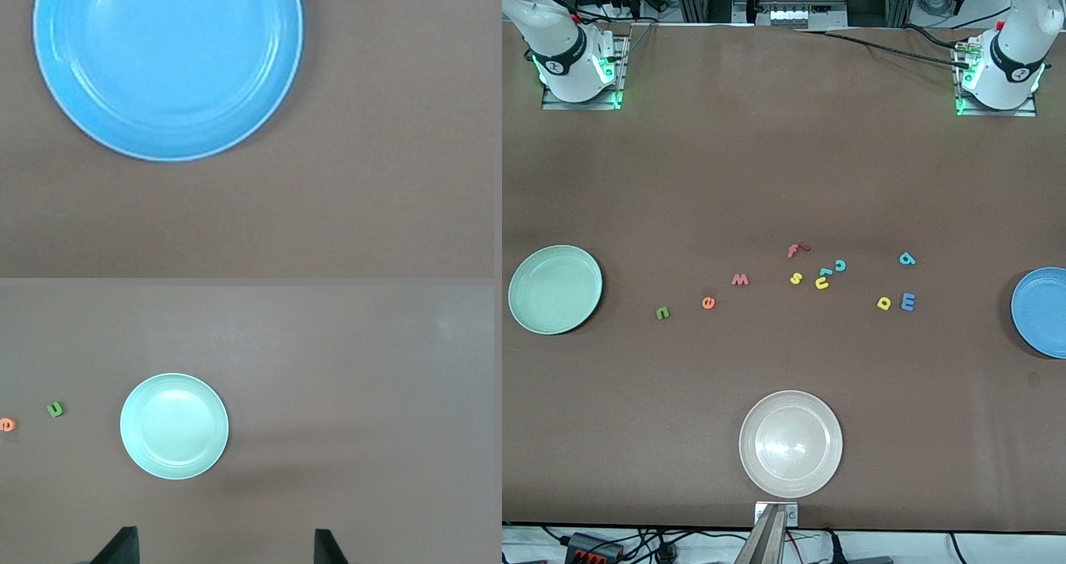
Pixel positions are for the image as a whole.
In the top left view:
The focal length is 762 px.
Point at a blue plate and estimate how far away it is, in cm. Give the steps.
Pixel: (169, 26)
Endpoints: (32, 27), (303, 27)
Apparent size = 303 - 32 = 271 px
Real size ≈ 19.9 cm
Depth = focal length * real size / apparent size = 762 * 19.9 / 271 = 56.0 cm
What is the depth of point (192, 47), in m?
0.572
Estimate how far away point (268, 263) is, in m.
0.592
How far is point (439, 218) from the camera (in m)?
0.583
